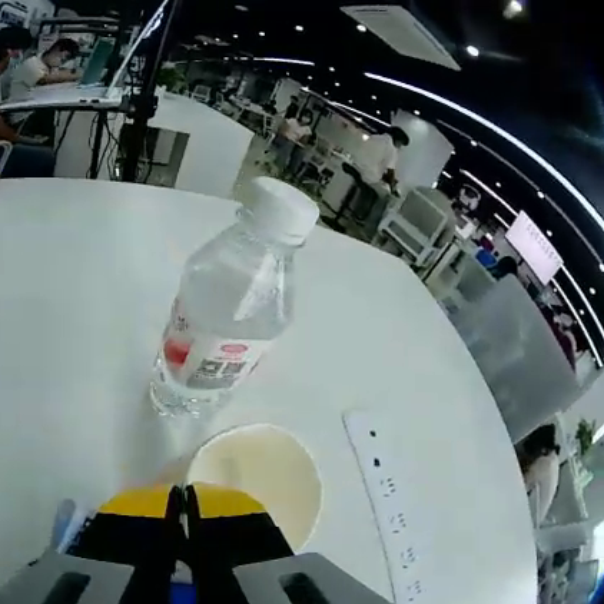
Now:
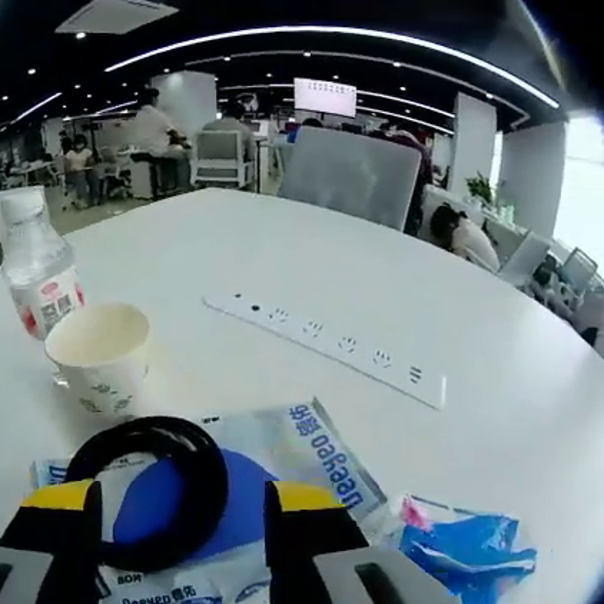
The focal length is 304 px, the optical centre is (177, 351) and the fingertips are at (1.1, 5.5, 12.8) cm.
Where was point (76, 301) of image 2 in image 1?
[246, 370]
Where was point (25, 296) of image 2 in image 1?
[196, 331]
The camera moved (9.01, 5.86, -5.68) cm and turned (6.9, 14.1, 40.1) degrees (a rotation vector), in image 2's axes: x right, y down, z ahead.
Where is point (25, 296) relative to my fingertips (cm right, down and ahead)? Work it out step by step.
In image 1: (196, 331)
Lens distortion: too large to triangulate
Depth ≈ 21.4 cm
Right of the camera ≈ -11.9 cm
Down from the camera ≈ -4.3 cm
From the fingertips = (right, down, depth) - fingertips = (-11.9, -4.3, 21.4) - (1.1, 5.5, 12.8) = (-13.0, -9.8, 8.6) cm
If I closed now, would that point be between the fingertips? no
